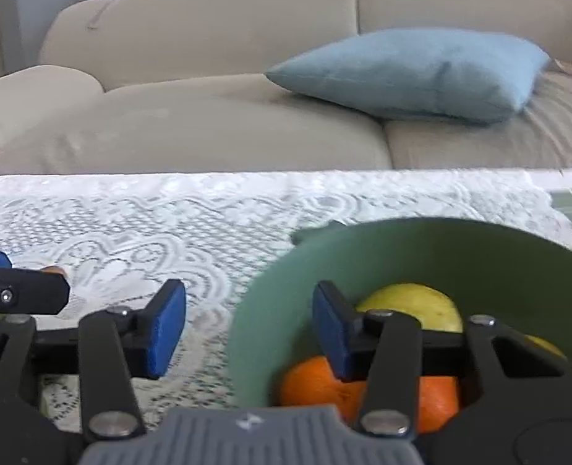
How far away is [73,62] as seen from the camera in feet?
4.080

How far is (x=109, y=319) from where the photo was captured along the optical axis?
0.090m

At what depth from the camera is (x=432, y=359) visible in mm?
93

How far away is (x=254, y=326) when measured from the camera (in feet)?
0.714

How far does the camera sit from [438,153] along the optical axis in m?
0.620

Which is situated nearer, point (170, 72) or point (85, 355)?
point (85, 355)

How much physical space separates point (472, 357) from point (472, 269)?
0.647 feet

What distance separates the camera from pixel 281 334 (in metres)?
0.242

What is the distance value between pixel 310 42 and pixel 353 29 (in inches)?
4.86

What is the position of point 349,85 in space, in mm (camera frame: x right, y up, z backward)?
(107, 241, -735)

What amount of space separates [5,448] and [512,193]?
52.1 cm

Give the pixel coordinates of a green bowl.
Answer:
(505, 259)

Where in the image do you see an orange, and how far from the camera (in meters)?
(320,383), 0.214 meters

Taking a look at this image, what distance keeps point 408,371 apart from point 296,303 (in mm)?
177

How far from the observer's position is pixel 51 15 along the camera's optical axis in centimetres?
139.1

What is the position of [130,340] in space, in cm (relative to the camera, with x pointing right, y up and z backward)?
(-3.3, -2.4, -9.3)

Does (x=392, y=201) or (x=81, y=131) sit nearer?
(x=392, y=201)

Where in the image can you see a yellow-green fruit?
(412, 305)

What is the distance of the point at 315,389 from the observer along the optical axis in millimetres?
212

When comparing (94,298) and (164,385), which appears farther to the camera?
(94,298)
